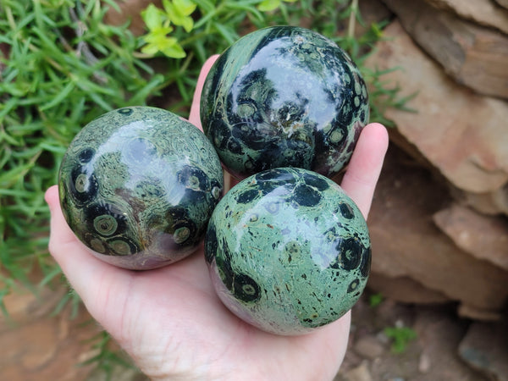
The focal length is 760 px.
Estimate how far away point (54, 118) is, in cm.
36.0
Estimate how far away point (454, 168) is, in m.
0.399
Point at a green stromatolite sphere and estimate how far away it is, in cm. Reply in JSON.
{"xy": [284, 102], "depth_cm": 29.0}
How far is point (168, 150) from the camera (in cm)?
28.3
